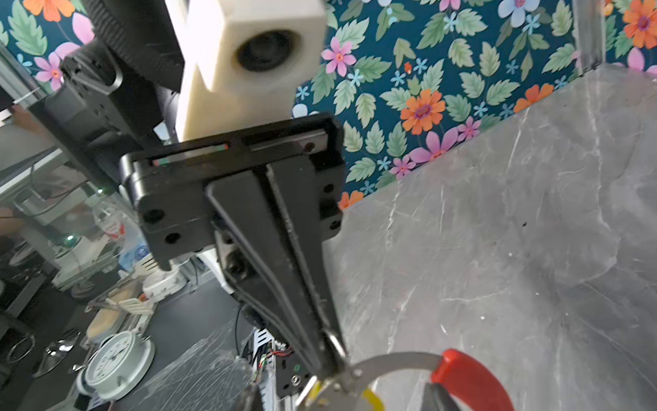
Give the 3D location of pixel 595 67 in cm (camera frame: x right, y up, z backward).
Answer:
(59.8, 28.8, -74.5)

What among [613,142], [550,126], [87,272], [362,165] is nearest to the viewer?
[613,142]

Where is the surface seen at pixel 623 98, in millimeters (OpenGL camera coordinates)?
(535, 182, -604)

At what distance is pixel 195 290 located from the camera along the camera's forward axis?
0.802 meters

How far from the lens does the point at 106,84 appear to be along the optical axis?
21.0 centimetres

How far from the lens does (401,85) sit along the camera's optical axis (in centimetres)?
74.0

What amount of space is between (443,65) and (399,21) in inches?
5.27

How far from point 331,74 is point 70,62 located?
55.0 centimetres

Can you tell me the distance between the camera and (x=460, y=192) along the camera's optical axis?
63.2 cm

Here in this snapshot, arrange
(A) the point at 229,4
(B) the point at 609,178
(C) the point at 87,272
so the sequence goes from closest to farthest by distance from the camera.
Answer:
(A) the point at 229,4, (B) the point at 609,178, (C) the point at 87,272

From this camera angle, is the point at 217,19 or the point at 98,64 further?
the point at 98,64

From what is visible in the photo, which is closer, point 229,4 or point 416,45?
point 229,4

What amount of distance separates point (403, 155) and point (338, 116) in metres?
0.186

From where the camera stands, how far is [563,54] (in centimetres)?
75.4

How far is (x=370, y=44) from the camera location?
0.692 meters

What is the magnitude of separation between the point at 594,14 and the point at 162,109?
34.37 inches

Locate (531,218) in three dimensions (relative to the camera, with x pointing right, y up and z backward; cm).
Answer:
(31.0, -1.8, -51.5)

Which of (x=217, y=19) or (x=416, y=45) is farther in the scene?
(x=416, y=45)

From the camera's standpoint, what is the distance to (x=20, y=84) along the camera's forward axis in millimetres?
608

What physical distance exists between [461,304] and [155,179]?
441 mm

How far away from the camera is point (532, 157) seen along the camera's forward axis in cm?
60.6

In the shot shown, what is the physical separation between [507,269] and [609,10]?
583mm

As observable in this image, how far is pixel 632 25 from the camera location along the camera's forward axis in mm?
634
